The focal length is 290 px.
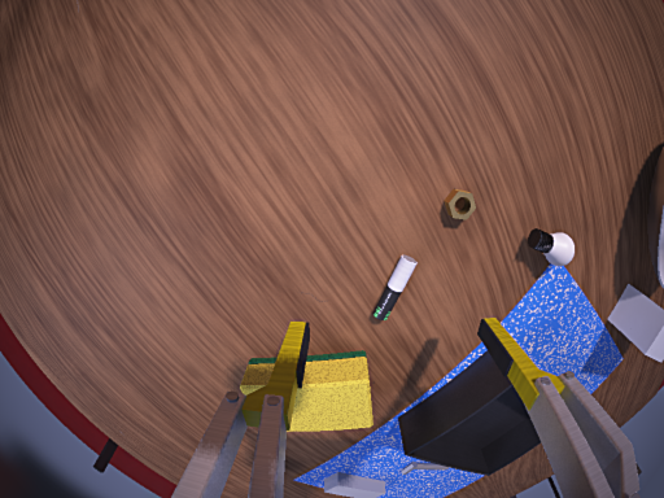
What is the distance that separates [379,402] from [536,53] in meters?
0.296

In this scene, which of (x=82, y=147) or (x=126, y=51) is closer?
(x=126, y=51)

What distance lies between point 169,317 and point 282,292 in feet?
0.326

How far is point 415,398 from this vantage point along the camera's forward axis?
0.736ft

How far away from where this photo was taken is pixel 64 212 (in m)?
0.165

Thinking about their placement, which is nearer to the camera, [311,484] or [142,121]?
[142,121]

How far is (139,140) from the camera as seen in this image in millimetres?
148

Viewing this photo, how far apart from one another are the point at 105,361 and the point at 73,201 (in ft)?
0.576

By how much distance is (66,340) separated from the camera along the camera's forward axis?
0.725ft

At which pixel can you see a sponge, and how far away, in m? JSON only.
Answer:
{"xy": [323, 391], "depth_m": 0.176}

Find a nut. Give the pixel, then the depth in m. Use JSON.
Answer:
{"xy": [466, 208], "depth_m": 0.158}

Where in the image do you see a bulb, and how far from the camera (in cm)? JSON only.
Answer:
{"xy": [553, 247], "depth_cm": 15.0}

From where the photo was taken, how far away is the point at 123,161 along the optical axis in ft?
0.501

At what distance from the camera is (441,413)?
0.197 m

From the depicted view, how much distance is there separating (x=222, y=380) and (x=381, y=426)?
0.515ft

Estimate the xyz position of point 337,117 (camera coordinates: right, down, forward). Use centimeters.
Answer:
(0.3, -7.2, 14.5)

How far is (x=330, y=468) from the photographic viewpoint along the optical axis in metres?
0.277

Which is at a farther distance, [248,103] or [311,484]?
[311,484]

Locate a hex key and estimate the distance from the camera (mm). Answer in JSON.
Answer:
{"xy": [422, 466], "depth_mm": 268}

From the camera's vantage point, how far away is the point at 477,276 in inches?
7.04

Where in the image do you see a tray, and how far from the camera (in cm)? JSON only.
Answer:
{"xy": [479, 433], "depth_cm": 24.8}

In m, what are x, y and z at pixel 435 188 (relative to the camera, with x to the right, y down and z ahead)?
(0.060, -0.035, 0.158)

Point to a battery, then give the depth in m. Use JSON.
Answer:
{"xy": [394, 287], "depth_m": 0.171}
